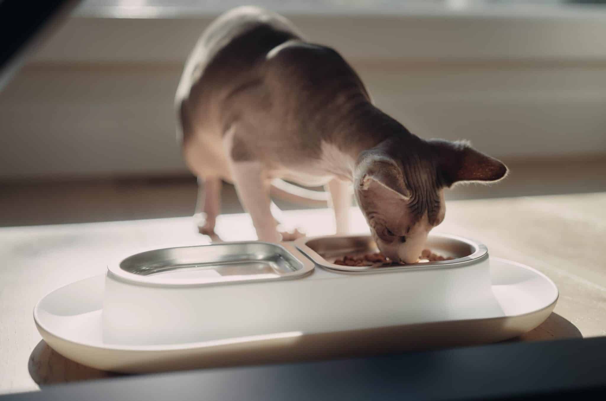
How long is the bowl of kibble at (x=377, y=261) from one end to the other, in inches? Format: JSON
Answer: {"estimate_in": 5.6}
Please give distance of the hairless cat at (x=308, y=135) from the bowl of kibble at (x=377, y=261). Use inches. Format: JSON
Answer: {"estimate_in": 5.6}
